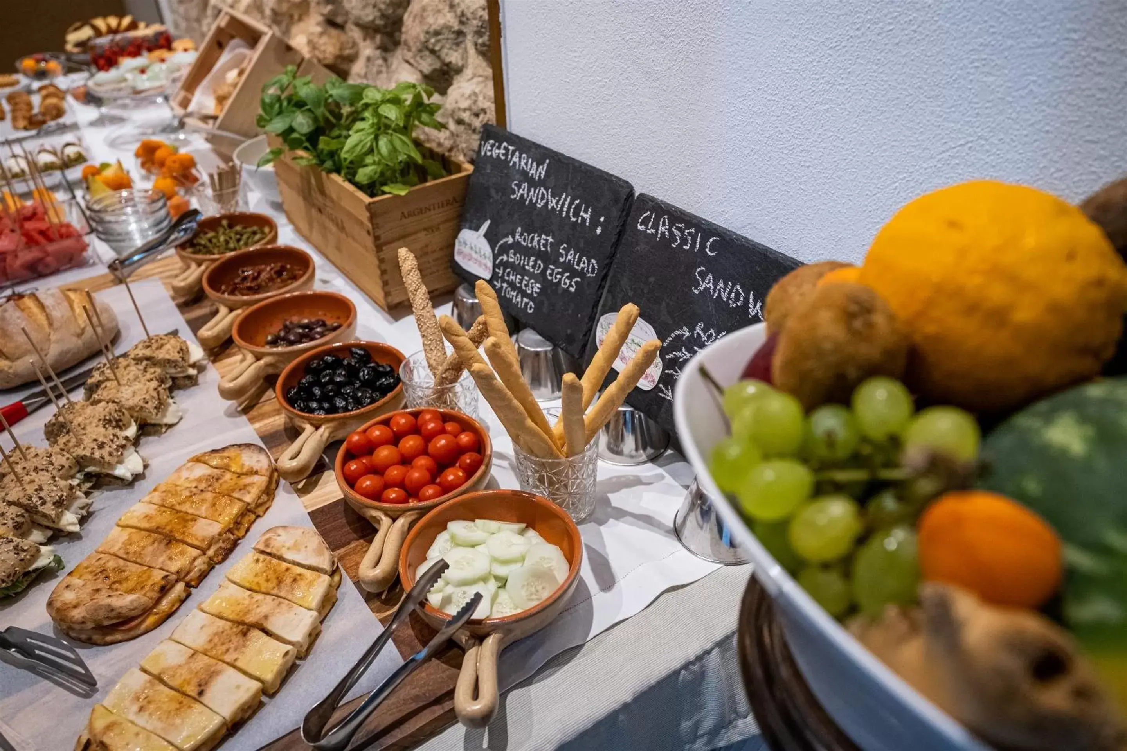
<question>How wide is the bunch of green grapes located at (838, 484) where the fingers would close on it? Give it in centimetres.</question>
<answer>~10.6 centimetres</answer>
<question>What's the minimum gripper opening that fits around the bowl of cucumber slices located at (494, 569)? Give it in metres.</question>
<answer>~0.124 metres</answer>
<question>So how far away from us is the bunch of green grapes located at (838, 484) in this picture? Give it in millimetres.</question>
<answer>~375 millimetres</answer>
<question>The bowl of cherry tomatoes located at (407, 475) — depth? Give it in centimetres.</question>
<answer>~71.4 centimetres</answer>
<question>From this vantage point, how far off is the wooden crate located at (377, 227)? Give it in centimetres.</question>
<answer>~94.0 centimetres</answer>
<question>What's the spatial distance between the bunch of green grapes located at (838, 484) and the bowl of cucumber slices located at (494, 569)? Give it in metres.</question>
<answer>~0.321 metres</answer>
